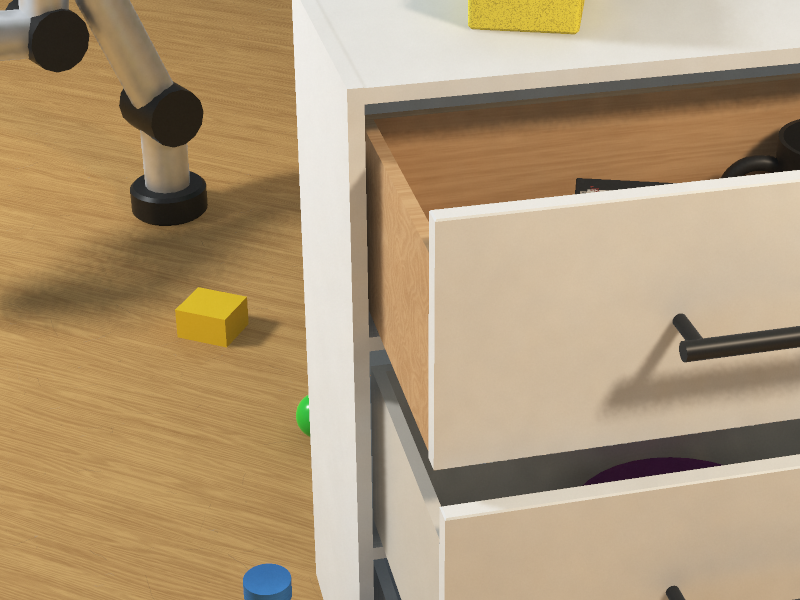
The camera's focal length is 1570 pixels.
### Is the block located at (x=212, y=317) at less than 0.6 meters from the camera? Return a boolean.
False

### For this image, determine the depth of the spot at (x=641, y=83). (Unit: meters)
1.12 meters.

### What depth does the camera see the spot at (x=392, y=578) at? (Unit: meters)
1.14 meters.

### At what distance from the camera does the spot at (x=134, y=114) appear? (Unit: meters)
1.77 meters.

### I need to know if the spot at (x=755, y=528) is closer than 0.6 meters to the camera. Return a boolean.
False

### How far does the block located at (x=212, y=317) sit from the spot at (x=755, y=528)? (Unit: meters)
0.81 meters.

### i need the depth for the spot at (x=191, y=309)
(Unit: meters)
1.58 meters.

